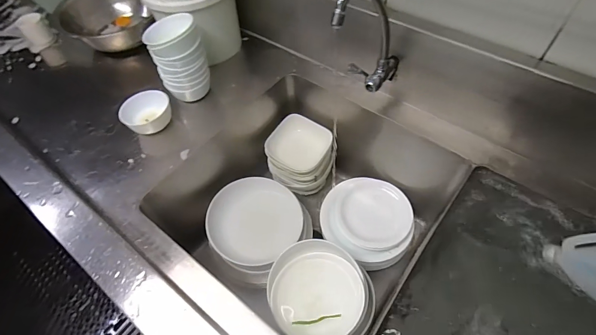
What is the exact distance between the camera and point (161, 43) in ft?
2.195

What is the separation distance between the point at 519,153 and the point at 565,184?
0.097m

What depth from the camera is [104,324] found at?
1320mm

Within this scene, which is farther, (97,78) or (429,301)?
(97,78)

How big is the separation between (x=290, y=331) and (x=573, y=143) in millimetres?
628

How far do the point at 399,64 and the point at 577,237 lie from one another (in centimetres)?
44.8

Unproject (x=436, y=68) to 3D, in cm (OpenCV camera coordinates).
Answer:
(29.5, -21.2, 71.0)

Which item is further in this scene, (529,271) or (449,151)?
(449,151)

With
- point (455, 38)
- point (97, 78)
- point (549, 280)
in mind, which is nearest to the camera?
point (549, 280)

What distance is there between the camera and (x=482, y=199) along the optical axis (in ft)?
2.050

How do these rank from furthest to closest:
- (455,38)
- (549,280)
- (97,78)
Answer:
(97,78), (455,38), (549,280)

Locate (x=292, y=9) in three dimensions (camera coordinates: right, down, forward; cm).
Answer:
(-1.3, -39.2, 82.3)

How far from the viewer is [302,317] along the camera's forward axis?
0.645 meters

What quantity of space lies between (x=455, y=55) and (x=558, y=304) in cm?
46.9

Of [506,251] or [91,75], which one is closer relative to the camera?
[506,251]

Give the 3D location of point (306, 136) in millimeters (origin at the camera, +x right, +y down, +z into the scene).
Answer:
(22, -81, 864)

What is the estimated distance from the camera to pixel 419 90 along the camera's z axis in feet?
2.512

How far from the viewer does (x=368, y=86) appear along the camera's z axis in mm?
661

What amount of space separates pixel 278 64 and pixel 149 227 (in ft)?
1.762

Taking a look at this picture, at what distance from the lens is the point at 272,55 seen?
2.984ft

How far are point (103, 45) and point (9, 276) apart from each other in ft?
4.265

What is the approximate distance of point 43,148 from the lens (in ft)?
2.374

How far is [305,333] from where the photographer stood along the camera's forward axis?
2.059ft
